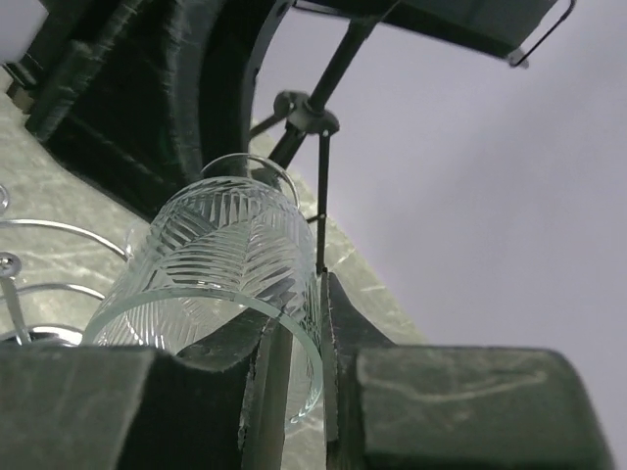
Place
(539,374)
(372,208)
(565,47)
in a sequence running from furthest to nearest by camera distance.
1. (372,208)
2. (565,47)
3. (539,374)

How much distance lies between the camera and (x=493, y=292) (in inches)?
24.04

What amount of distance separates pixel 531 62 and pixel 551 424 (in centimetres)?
58.1

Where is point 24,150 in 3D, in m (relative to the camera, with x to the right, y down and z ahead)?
(-0.429, -0.120, 0.552)

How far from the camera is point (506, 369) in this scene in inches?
1.28

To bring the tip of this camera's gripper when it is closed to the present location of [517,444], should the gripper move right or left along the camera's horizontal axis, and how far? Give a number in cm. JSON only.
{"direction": "right", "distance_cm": 2.0}

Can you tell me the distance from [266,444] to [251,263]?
5.3 centimetres

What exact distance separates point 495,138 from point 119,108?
0.525 meters

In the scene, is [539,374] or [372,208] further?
[372,208]

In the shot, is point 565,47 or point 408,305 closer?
point 565,47

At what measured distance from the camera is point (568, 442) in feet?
0.095

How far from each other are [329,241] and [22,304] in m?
0.476

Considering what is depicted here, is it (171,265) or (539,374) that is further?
(171,265)

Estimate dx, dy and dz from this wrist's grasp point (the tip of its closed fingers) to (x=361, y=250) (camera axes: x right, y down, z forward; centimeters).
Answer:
(8.5, 1.6, 61.8)

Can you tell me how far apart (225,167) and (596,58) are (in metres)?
0.483

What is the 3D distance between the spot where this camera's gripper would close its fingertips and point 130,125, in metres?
0.092

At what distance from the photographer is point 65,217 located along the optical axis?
1.720 ft

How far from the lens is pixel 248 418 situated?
0.213 ft

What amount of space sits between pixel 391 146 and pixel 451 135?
0.108 metres

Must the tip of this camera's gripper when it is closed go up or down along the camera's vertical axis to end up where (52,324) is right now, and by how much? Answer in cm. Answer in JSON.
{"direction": "down", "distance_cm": 8.8}

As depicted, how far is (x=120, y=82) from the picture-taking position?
0.458 feet

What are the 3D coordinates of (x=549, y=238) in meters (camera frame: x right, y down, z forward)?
(0.319, 0.008, 0.535)

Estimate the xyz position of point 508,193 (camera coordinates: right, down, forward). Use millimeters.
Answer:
(273, -57, 556)

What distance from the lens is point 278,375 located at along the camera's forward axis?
3.98 inches

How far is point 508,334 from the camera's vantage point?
612 millimetres

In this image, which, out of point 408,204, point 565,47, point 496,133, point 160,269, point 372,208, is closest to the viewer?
point 160,269

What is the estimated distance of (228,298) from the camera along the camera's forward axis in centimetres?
11.0
